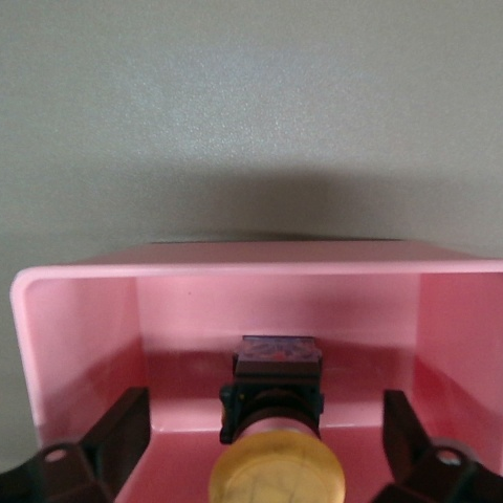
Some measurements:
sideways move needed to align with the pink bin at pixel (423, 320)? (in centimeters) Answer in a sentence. To be in line with the pink bin at pixel (423, 320), the fingertips should slide 6.7 cm right.
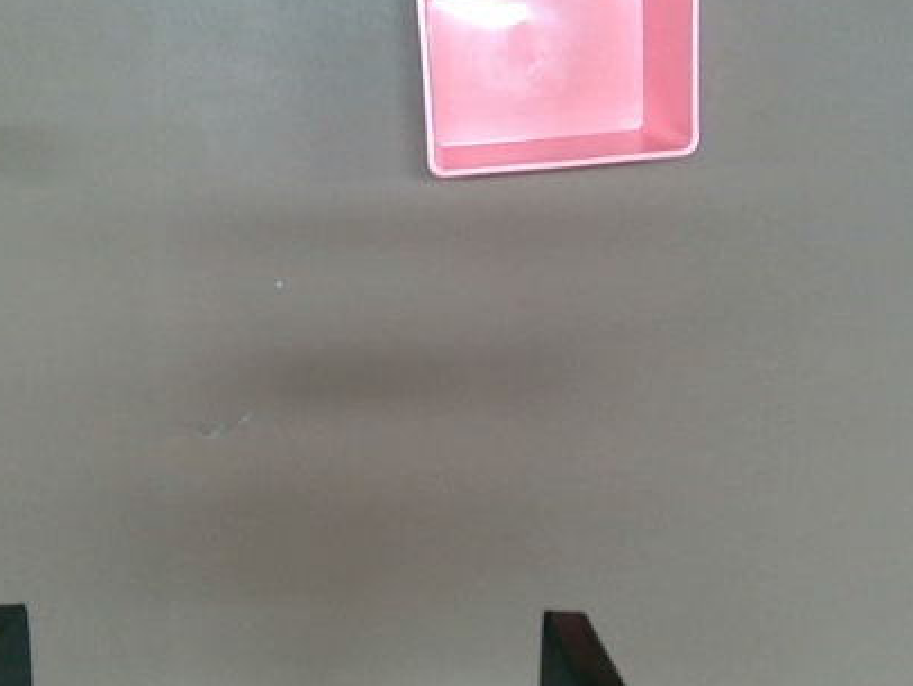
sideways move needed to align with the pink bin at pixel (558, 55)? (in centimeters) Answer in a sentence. To be in line with the pink bin at pixel (558, 55), the fingertips should slide 13.7 cm right.
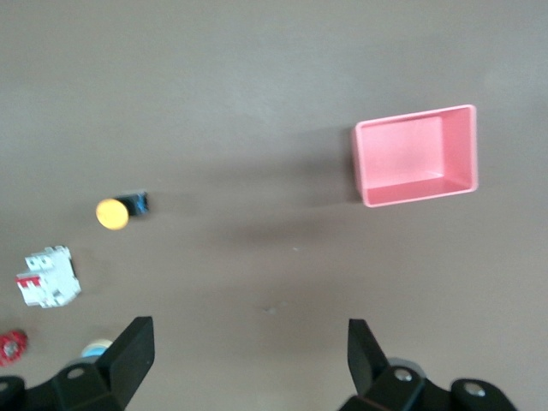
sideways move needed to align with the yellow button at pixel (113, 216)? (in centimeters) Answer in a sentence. To be in line with the yellow button at pixel (113, 216), the fingertips should slide 19.3 cm left.
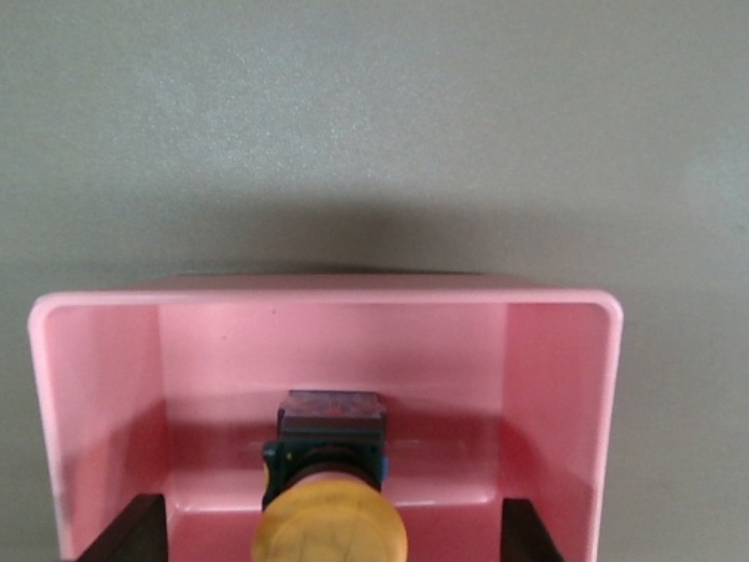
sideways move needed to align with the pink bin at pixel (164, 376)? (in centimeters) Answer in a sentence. To be in line with the pink bin at pixel (164, 376), the fingertips should slide 6.5 cm left.
